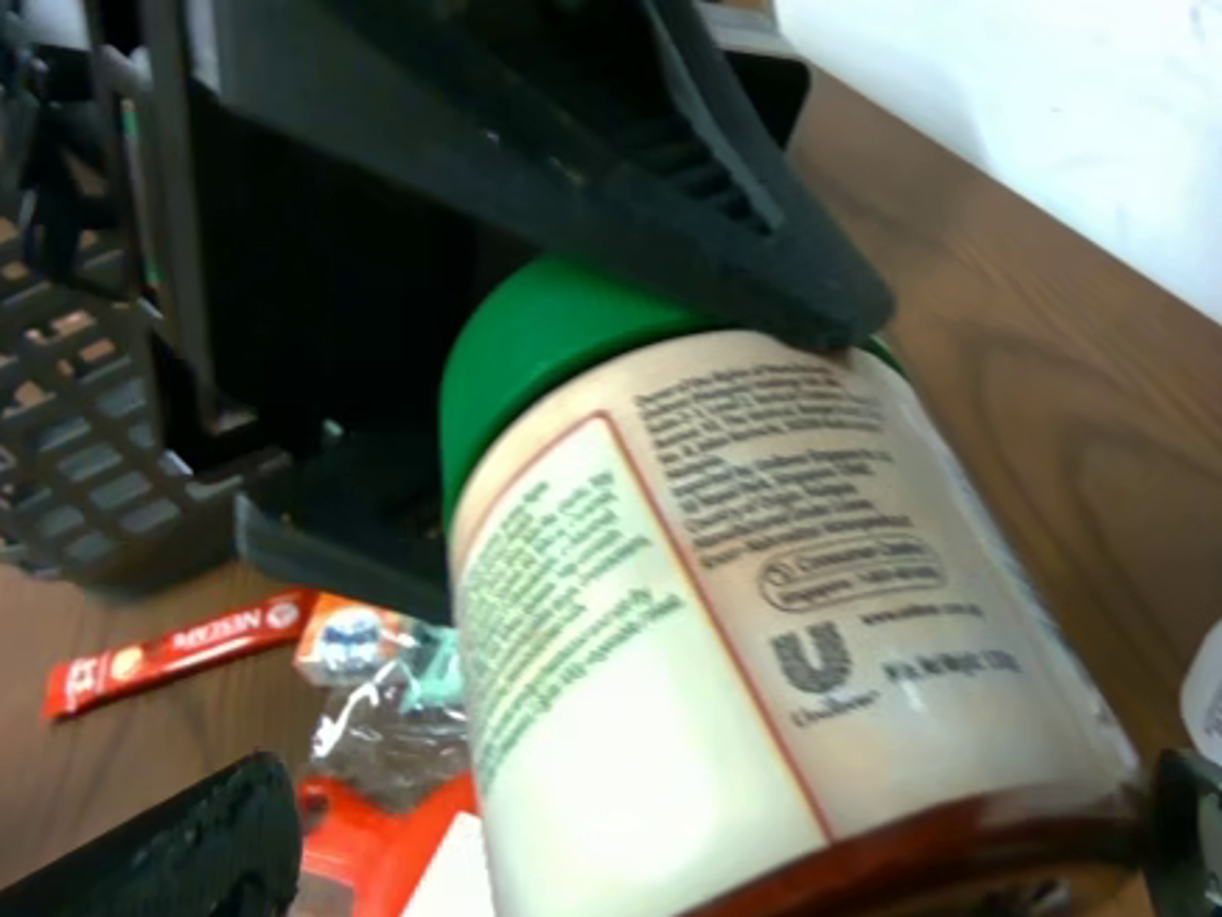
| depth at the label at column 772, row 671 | 78 millimeters |
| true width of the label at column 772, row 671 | 58 millimeters |
